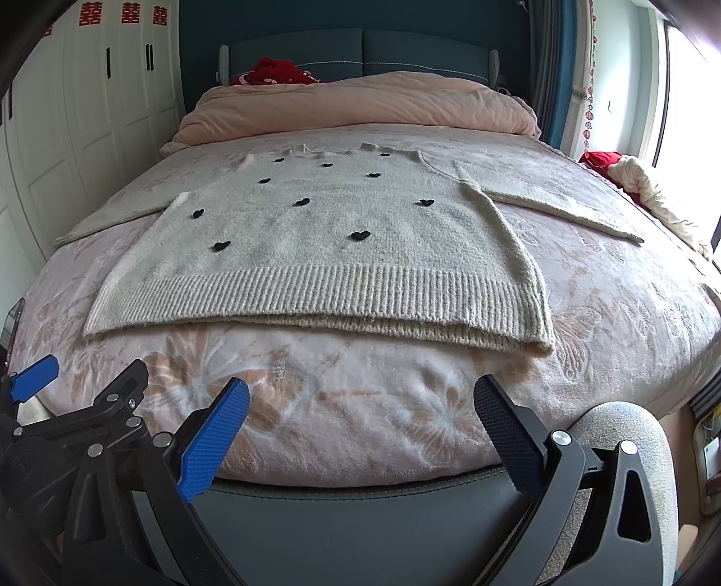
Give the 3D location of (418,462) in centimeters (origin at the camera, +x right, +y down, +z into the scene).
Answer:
(3.1, 8.6, 13.4)

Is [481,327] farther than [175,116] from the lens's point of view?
No

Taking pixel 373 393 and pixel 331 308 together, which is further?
pixel 331 308

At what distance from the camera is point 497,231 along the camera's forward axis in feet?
0.853

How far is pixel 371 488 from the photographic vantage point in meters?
0.130

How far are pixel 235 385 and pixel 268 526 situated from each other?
3.44 inches

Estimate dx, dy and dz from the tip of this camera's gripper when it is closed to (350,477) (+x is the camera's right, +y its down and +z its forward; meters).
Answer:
(-0.007, 0.058, 0.004)

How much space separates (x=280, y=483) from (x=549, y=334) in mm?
203

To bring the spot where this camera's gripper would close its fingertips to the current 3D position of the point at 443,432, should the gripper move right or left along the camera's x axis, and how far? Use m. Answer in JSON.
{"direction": "right", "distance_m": 0.045}

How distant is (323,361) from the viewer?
164 millimetres

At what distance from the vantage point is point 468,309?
0.605 feet

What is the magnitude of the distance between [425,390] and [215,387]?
12.8 cm

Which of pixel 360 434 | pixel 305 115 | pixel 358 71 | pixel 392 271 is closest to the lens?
pixel 360 434

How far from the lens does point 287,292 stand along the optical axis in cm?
19.4

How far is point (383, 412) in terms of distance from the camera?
0.148 meters

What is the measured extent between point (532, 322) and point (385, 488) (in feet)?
0.491

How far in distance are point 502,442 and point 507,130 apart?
157.4cm

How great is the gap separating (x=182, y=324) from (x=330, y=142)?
1.929 ft

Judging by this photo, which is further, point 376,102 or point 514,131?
point 514,131

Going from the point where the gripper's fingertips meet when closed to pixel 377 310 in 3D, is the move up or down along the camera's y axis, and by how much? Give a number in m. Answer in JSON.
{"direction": "up", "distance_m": 0.032}

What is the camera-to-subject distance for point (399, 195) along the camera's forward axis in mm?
322

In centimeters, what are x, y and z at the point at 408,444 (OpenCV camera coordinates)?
(2.6, 7.6, 13.8)

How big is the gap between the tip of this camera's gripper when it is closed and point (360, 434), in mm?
36

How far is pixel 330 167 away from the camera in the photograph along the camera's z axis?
41.8 cm

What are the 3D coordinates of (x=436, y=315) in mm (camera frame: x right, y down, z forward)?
(49, 8, 180)

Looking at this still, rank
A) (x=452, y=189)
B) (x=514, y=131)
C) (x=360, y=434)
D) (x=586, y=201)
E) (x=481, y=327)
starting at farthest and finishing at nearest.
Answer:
(x=514, y=131)
(x=586, y=201)
(x=452, y=189)
(x=481, y=327)
(x=360, y=434)

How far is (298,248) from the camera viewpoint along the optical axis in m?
0.236
